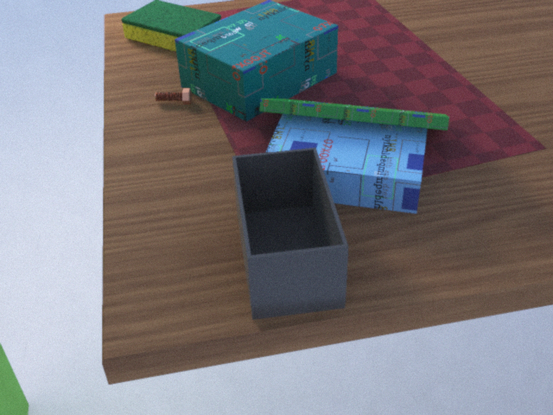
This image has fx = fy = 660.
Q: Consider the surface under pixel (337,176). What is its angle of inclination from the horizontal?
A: 90 deg.
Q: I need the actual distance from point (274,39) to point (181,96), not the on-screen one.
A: 0.119 meters.
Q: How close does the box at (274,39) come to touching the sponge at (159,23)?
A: 0.053 meters.
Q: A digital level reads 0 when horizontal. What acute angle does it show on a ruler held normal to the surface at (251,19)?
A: 90 deg.
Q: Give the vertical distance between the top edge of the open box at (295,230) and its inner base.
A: 0.060 meters.
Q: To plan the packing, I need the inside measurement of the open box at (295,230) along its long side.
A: 0.118 meters.
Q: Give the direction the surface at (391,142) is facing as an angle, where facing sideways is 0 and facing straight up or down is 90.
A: 90 deg.
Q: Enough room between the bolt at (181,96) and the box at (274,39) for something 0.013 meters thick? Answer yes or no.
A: No.
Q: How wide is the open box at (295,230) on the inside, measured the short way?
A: 0.065 meters.
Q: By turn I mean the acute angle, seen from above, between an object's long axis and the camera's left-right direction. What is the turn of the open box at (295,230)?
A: 82 deg.
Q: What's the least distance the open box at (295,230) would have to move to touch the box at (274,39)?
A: 0.149 meters.
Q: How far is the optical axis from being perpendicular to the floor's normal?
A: 39 deg.
